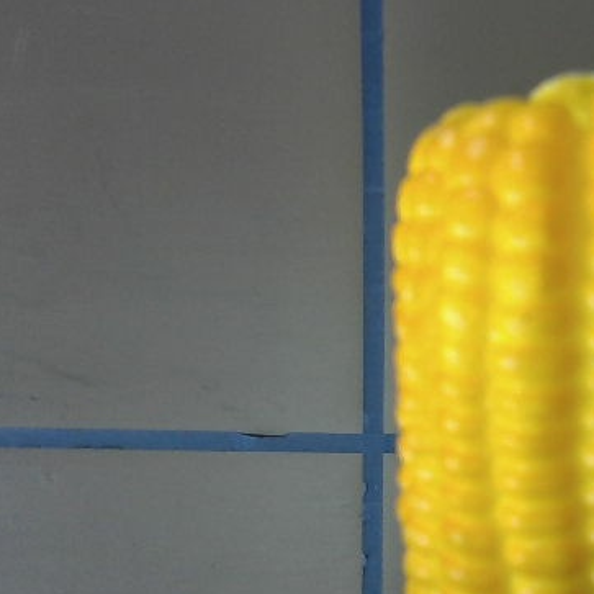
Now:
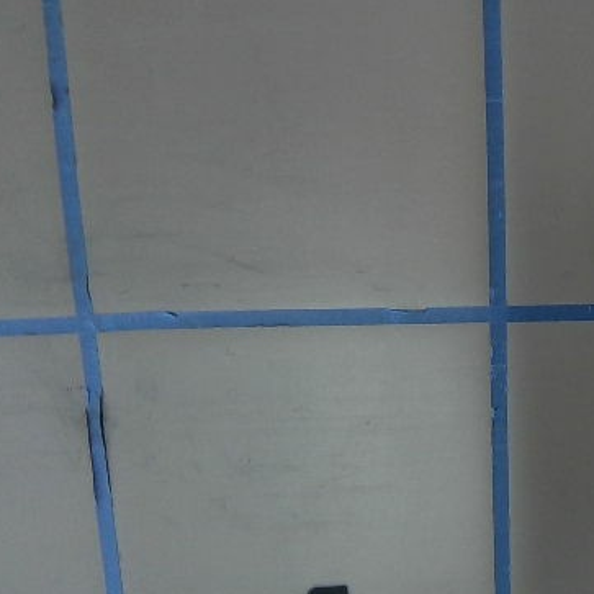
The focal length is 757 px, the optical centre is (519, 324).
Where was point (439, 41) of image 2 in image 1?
[305, 116]
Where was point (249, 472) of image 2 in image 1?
out of view
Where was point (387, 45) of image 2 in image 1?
[241, 118]
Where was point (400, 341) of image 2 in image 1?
[253, 471]
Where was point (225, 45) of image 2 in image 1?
[46, 112]
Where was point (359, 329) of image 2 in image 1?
[204, 455]
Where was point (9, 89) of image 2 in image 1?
out of view
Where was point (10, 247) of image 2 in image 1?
out of view
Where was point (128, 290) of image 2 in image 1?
out of view
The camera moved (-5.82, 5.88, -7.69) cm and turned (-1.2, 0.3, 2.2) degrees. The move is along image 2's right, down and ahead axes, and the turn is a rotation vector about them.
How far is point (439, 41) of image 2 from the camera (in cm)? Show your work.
Match in image 1: (305, 116)
Lens distortion: small
Corrected for the turn = (305, 116) rotated by (1.2, -0.3, -2.2) degrees = (291, 107)
Disparity in x = 291 − 439 = -148 px
Pixels from centre = 291 − 519 = -228 px
Depth = (focal length × move right − pixels from centre × move ahead) ÷ disparity = (757 × (-5.82) − (-228) × (-7.69)) ÷ (-148) = (-4405.74 − 1753.32) ÷ (-148) = -6159.06 ÷ (-148) = 41.6 cm
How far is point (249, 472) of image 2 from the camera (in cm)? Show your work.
Match in image 1: out of view, so can't triangulate
Depth ≈ 45.6 cm
